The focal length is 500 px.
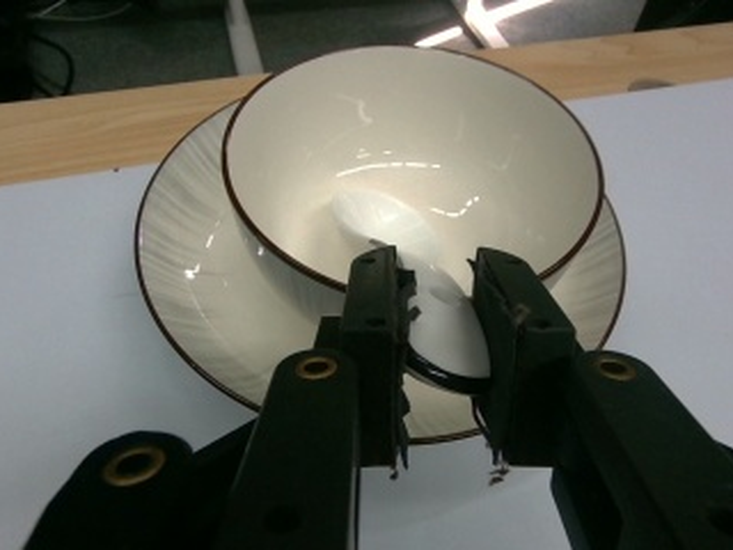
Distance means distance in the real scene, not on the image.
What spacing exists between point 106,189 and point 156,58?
4.731 ft

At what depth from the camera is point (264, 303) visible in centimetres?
19.0

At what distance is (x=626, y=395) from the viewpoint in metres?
0.065

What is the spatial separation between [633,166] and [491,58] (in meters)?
0.149

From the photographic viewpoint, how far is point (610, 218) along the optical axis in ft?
0.628

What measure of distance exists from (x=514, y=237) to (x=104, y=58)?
1.610m

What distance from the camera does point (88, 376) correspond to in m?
0.178

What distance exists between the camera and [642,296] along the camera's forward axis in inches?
8.21

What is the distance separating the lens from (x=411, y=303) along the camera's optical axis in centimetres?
10.5

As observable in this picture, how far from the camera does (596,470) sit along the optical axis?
2.57 inches

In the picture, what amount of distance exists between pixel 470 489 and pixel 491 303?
9.4cm

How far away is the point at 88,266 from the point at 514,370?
18.8cm

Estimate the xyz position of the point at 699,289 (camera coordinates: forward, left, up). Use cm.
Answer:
(21.2, -14.8, -0.7)

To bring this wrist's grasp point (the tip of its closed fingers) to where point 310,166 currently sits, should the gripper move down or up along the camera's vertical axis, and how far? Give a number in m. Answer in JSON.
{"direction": "up", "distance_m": 0.048}

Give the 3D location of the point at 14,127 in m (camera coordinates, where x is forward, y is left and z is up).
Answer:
(0.286, 0.197, 0.083)

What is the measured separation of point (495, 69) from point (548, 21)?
1.772 metres

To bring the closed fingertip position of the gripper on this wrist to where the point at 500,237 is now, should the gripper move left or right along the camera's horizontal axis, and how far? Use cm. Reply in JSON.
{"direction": "right", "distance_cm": 3.5}

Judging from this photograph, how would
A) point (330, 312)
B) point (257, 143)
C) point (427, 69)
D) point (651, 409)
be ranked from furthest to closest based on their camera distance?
point (427, 69), point (257, 143), point (330, 312), point (651, 409)

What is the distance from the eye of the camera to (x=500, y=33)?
62.58 inches

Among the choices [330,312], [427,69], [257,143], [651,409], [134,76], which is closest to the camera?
[651,409]

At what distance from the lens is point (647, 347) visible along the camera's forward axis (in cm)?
19.4

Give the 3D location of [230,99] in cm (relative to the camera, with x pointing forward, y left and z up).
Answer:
(30.9, 8.3, 10.8)

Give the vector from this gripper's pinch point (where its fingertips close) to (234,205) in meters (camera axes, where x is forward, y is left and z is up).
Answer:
(0.018, 0.049, 0.026)

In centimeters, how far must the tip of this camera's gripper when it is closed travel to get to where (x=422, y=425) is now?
3.9

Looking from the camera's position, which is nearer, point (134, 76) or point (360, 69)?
point (360, 69)

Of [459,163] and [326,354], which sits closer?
[326,354]

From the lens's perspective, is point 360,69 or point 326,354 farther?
point 360,69
